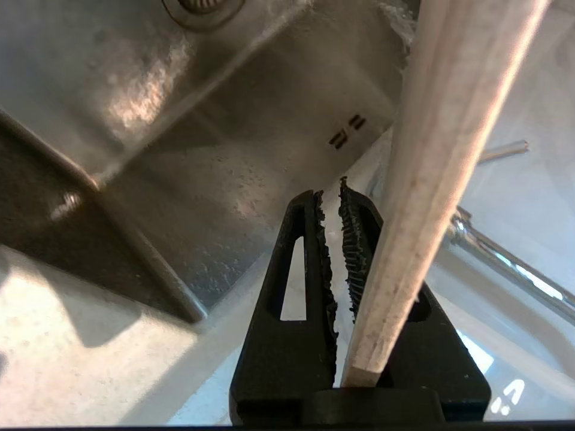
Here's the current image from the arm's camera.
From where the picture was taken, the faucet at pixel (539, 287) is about 35.4 cm away.
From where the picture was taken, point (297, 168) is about 41.0 cm away.
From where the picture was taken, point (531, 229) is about 44.2 cm away.
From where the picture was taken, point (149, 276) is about 36.4 cm away.
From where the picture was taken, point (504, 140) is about 49.2 cm away.
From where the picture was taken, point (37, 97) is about 33.5 cm away.
